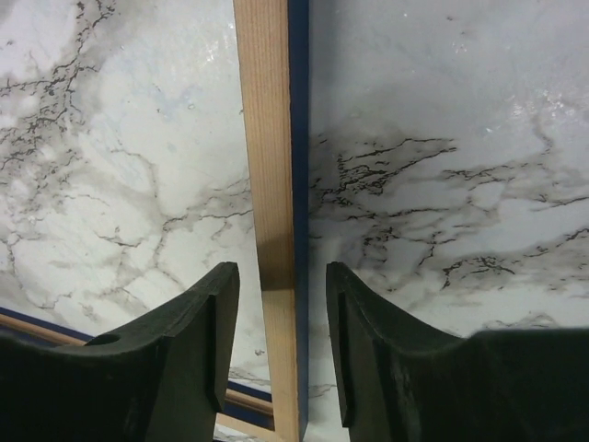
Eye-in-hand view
distance from the surface at (x=140, y=428) to the surface at (x=219, y=37) is roughly eleven centimetres
Seen from the camera, the surface at (x=119, y=115) lies at a depth of fifteen centimetres.
Comparing how far the surface at (x=140, y=428) and the surface at (x=486, y=248) are from the camera, the nearer is the surface at (x=140, y=428).
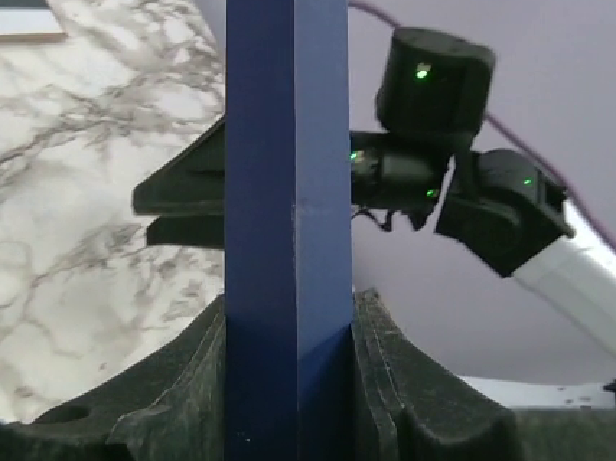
distance from the surface at (x=452, y=369) to the surface at (x=273, y=321) is roughly seventy-nine centimetres
Seen from the camera, the surface at (x=313, y=16) lies at a depth of twelve centimetres.
Comparing how far the surface at (x=273, y=321) and the surface at (x=81, y=117) are from the camera, the nearer is the surface at (x=273, y=321).
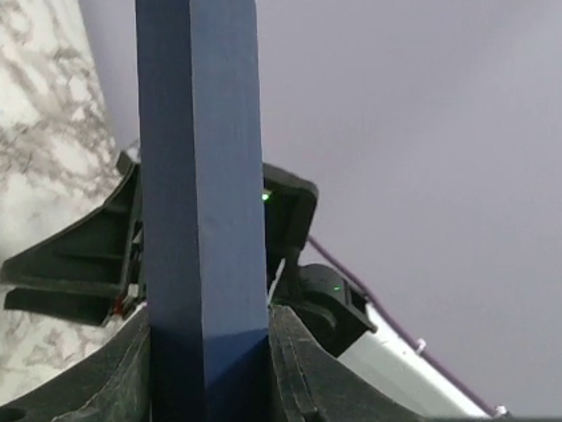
distance from the surface at (x=180, y=236) to the surface at (x=51, y=286) is roughly twenty-seven centimetres
Seen from the camera, the surface at (x=350, y=226) lies at a depth of seventy-eight centimetres.
Comparing how far the surface at (x=103, y=334) and the surface at (x=196, y=284) are from the camera, the nearer is the surface at (x=196, y=284).
